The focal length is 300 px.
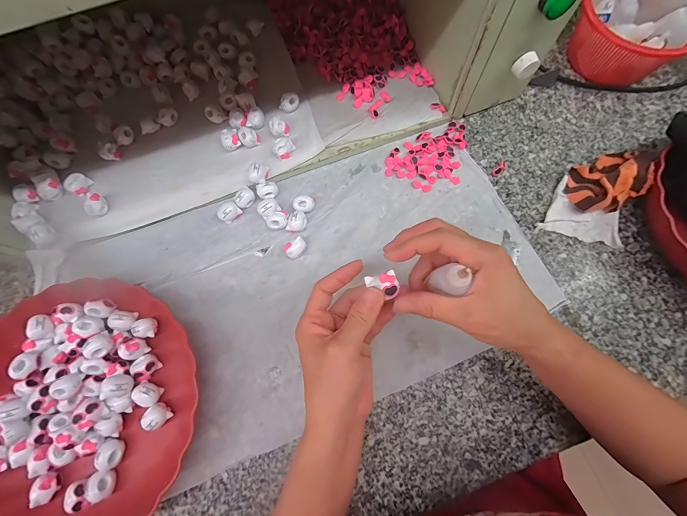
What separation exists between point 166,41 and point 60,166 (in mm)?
220

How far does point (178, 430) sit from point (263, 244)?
21.8 cm

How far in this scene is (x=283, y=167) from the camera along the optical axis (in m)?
0.385

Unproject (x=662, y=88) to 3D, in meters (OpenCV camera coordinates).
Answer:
(0.431, -0.229, 0.410)

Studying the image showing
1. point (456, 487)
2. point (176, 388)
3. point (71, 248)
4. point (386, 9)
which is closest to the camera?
point (456, 487)

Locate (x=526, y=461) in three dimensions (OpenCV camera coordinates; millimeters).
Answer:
(180, 201, 300)

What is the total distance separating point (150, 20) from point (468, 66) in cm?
43.3

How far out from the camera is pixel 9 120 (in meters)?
0.380

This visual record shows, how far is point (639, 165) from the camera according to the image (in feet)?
1.113

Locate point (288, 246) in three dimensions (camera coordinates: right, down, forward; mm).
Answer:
(-64, -14, 352)

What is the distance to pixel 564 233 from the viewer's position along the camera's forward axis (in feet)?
1.191

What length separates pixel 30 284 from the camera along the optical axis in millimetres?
376

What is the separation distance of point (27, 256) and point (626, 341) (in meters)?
0.687

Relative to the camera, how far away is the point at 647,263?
35.0 cm

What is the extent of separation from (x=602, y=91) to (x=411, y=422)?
1.635ft

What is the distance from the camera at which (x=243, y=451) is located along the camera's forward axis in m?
0.312

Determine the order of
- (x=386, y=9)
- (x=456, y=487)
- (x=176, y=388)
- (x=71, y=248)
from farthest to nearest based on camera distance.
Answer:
(x=386, y=9), (x=71, y=248), (x=176, y=388), (x=456, y=487)

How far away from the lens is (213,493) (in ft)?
0.992

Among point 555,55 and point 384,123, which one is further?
point 555,55

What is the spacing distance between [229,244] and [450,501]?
36.1cm

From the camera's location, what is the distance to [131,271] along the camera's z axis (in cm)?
37.0

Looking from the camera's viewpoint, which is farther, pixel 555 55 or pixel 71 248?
pixel 555 55

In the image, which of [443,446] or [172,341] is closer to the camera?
[443,446]
